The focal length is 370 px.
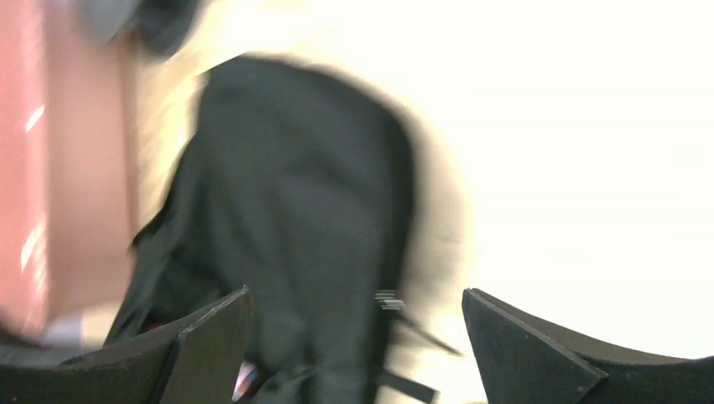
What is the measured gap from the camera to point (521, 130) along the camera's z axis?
228 mm

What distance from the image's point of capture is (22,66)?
41.9cm

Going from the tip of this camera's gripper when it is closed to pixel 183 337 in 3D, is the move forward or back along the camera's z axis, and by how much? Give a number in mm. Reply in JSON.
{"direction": "back", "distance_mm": 58}

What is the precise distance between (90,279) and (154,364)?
19.35 inches

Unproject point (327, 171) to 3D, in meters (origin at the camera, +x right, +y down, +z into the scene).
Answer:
(-0.024, -0.024, 0.247)

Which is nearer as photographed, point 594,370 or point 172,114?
point 594,370

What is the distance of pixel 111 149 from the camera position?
0.50 meters

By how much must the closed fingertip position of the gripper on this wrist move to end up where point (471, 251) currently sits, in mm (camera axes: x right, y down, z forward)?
(75, -6, 100)

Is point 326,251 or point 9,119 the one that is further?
point 9,119

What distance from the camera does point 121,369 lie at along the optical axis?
0.214 feet

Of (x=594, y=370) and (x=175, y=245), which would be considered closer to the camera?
(x=594, y=370)

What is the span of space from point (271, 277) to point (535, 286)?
0.21 meters

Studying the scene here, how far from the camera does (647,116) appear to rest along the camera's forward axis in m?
0.19

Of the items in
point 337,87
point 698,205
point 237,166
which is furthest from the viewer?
point 237,166

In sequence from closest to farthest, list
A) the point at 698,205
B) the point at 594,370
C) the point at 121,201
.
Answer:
1. the point at 594,370
2. the point at 698,205
3. the point at 121,201

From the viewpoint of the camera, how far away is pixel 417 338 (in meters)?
0.27

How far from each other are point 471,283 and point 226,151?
22.7 cm

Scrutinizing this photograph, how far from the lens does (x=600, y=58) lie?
0.669 feet

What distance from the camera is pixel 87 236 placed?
45.8cm

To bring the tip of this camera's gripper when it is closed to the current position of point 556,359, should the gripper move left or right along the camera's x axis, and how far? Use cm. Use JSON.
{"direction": "right", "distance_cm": 4.3}

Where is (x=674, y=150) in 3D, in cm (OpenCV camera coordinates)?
(16.0, -2.9, 18.6)

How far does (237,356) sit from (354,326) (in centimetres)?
12.3

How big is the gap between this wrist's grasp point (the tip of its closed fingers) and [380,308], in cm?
8.8

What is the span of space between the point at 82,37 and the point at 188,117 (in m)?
0.20

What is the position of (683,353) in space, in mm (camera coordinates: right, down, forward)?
(164, 75, 185)

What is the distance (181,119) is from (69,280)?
0.24 meters

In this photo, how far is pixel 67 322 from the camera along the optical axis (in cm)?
43.1
